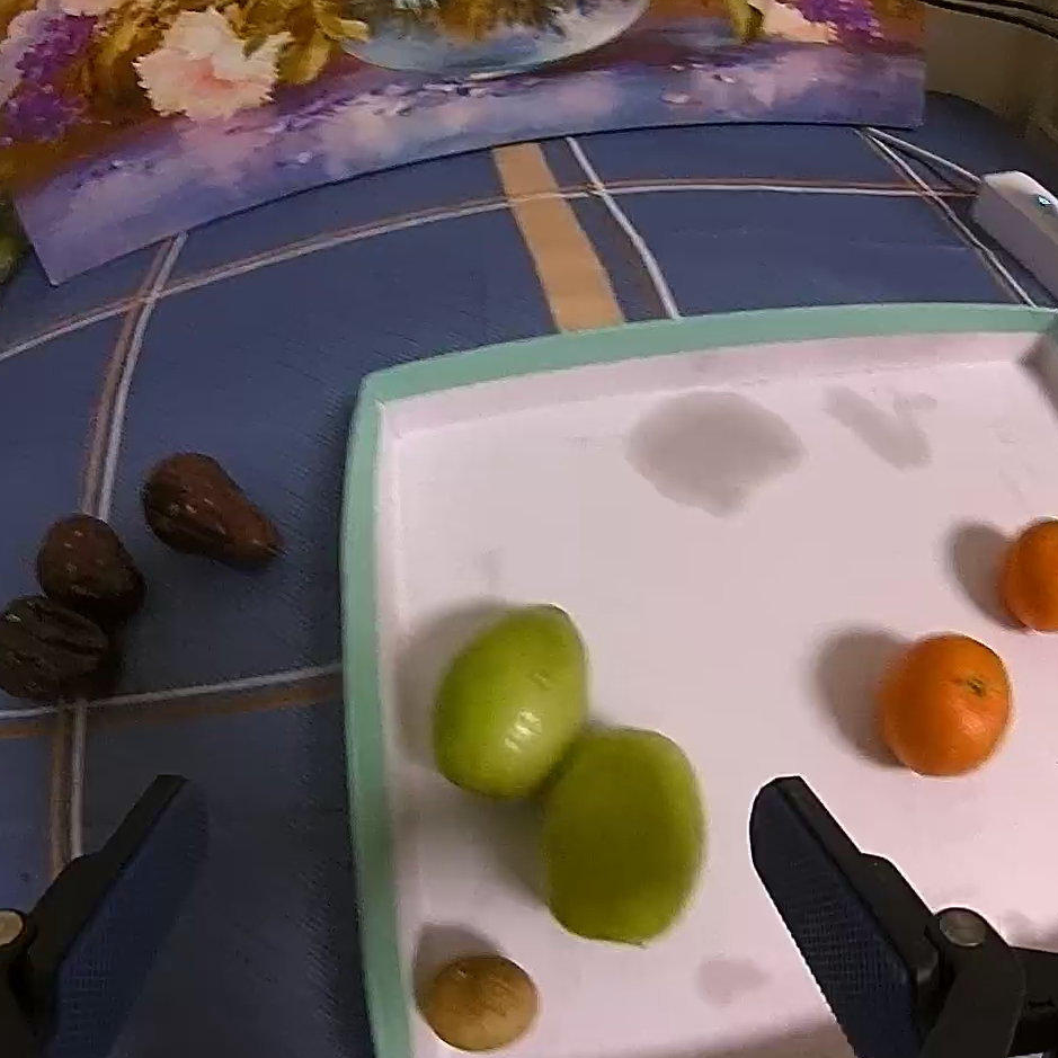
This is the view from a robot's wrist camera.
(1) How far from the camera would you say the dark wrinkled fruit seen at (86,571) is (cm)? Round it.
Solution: 22 cm
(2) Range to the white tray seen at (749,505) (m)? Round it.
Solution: 0.21 m
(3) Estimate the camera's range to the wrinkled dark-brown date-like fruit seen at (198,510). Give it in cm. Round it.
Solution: 22 cm
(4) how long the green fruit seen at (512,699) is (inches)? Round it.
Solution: 2 in
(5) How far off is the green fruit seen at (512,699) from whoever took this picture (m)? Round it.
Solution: 0.16 m
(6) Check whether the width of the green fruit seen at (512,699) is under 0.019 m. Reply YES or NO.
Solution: NO
